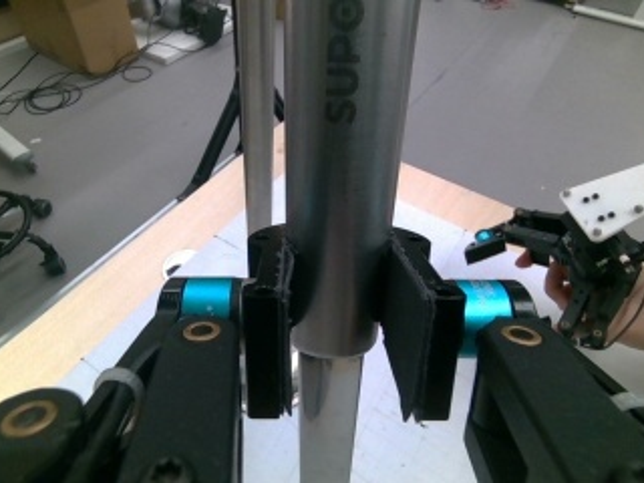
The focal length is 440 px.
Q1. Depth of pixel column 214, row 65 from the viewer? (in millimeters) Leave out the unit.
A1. 2041

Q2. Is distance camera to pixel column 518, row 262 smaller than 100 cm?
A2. yes

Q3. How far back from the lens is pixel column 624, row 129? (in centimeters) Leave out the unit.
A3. 195.8

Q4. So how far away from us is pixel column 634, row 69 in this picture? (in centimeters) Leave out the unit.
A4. 234.5

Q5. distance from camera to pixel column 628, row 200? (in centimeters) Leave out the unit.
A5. 34.7

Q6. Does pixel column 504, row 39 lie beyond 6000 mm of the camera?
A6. no

